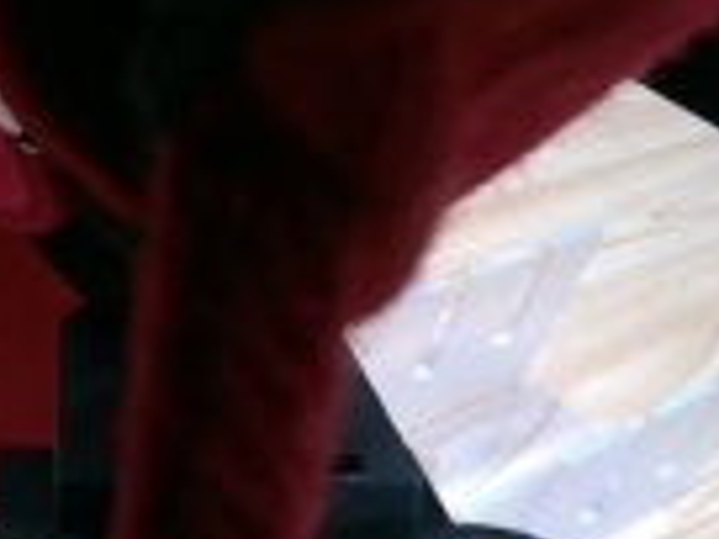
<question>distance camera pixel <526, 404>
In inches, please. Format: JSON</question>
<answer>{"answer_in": 16.2}</answer>
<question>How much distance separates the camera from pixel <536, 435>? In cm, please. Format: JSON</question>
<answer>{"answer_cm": 39.9}</answer>
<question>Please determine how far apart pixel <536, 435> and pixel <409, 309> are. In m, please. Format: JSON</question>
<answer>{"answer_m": 0.090}</answer>
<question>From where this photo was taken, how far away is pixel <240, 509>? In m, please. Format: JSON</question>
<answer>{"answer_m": 0.058}</answer>
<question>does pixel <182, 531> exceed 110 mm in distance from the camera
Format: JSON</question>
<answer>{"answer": false}</answer>
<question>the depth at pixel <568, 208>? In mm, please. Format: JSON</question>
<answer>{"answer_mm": 533}</answer>
